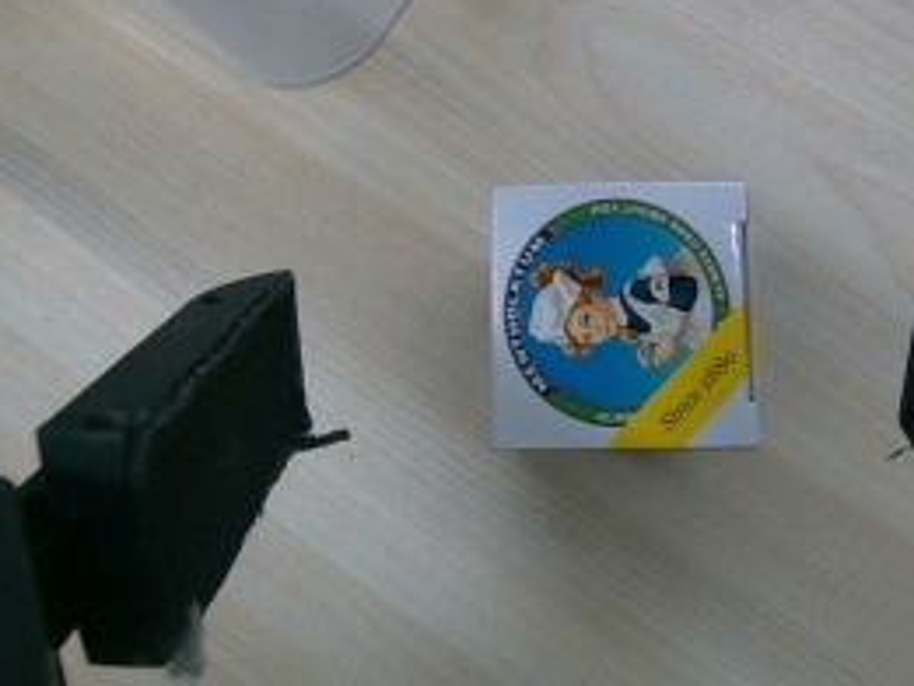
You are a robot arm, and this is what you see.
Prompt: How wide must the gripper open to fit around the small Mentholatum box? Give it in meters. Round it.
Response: 0.04

